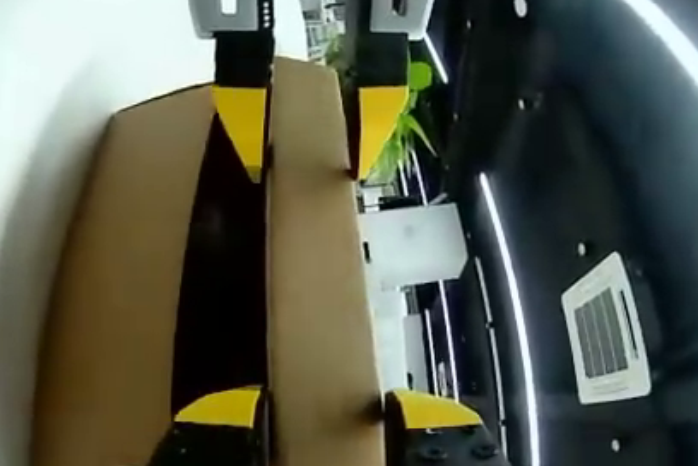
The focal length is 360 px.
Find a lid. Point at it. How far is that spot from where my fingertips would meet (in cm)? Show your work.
Where the fingertips would meet: pixel (343, 377), depth: about 12.8 cm
Lid: pixel (315, 292), depth: about 13.1 cm
Ahead = object depth - fingertip depth = 13.1 - 12.8 = 0.3 cm
Right of the fingertips: about -1.1 cm
Down from the fingertips: about -3.3 cm
Distance = sqrt(ahead^2 + right^2 + down^2) = sqrt(0.3^2 + (-1.1)^2 + (-3.3)^2) = 3.5 cm
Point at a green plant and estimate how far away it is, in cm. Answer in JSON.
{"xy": [419, 76], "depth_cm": 62.3}
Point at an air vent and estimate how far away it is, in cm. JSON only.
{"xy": [604, 326], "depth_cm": 184.5}
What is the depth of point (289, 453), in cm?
9.6
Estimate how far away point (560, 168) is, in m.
2.54
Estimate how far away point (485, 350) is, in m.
4.93
